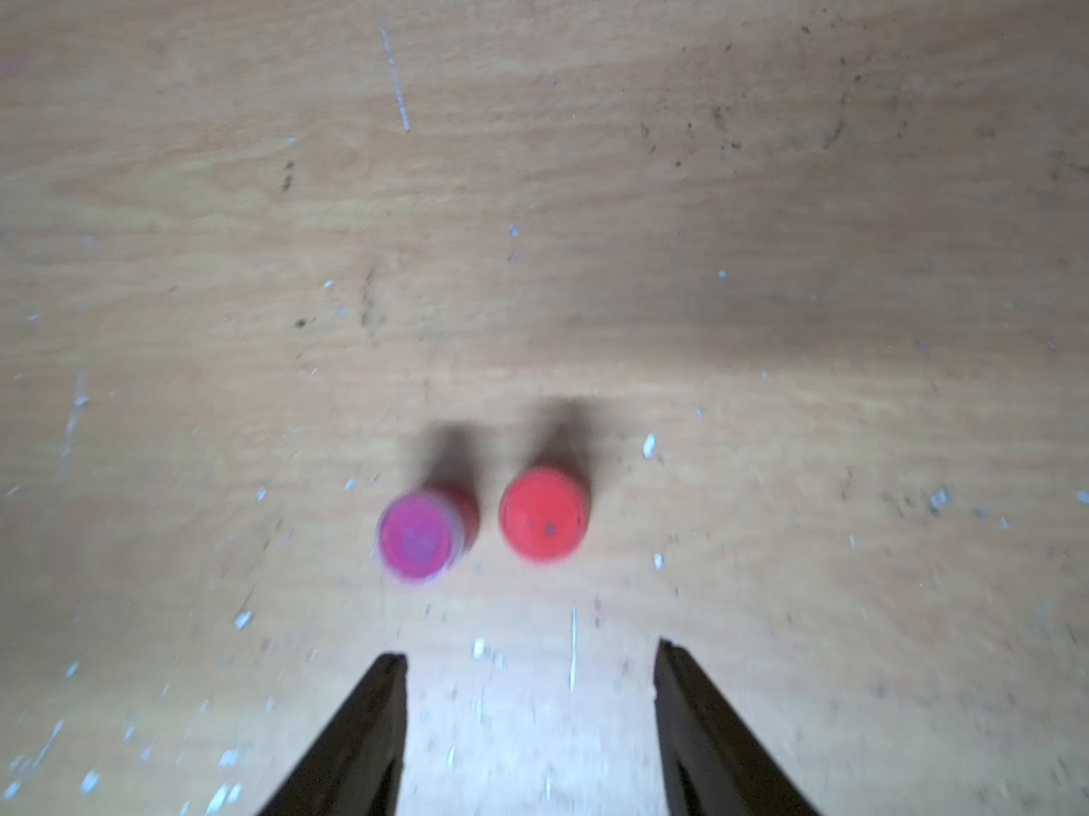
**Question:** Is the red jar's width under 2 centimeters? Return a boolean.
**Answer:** False

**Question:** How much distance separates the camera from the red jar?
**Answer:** 17.2 centimeters

